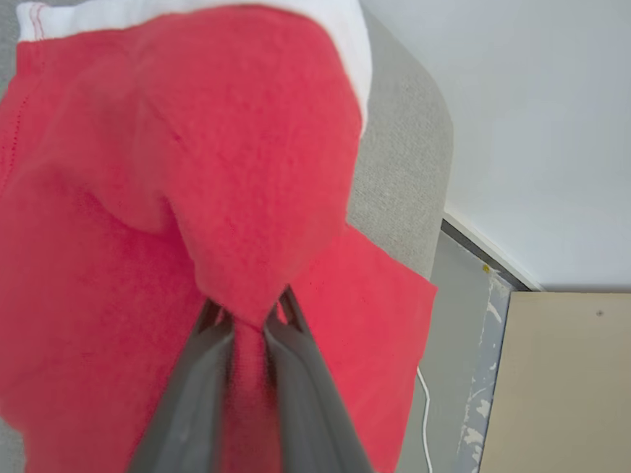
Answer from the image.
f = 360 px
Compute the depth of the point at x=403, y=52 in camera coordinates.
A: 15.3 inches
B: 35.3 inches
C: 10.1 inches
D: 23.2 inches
A

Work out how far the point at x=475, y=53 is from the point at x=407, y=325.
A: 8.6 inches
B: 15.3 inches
B

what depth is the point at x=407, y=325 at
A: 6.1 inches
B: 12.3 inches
B

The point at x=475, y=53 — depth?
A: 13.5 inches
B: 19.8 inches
B

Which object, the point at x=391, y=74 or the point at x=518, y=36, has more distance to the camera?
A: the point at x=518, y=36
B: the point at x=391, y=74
A

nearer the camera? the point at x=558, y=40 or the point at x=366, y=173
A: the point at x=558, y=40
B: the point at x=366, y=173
B

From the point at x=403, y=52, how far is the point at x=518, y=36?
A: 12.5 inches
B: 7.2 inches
B

